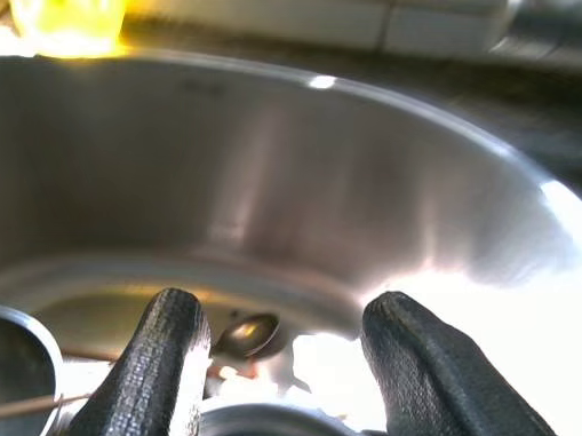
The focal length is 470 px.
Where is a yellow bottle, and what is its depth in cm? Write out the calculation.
Position in the image: (62, 28)
Opposite edges: (17, 28), (120, 28)
Span in the image = 120 − 17 = 103 px
True span ≈ 7.1 cm
Depth = focal length × true span ÷ span in the image = 470 × 7.1 ÷ 103 = 32.4 cm
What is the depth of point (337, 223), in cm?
36.9
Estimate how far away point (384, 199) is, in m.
0.33
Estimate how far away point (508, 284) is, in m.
0.26
